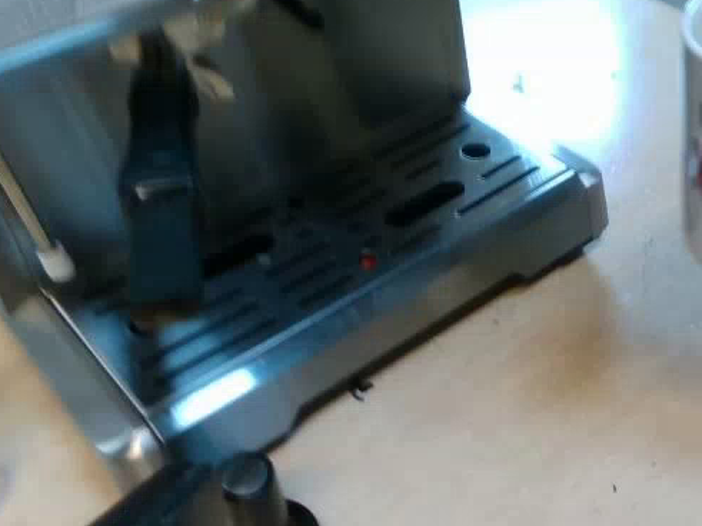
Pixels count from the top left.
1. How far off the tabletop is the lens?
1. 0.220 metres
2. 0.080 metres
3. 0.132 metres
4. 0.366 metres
4.
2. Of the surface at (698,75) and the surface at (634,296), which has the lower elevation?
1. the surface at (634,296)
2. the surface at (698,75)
1.
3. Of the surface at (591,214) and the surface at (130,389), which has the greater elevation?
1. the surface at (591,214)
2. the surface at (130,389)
2.
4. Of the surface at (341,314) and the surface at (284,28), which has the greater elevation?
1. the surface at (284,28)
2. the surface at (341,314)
1.
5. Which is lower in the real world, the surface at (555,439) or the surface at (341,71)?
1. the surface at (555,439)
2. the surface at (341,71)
1.
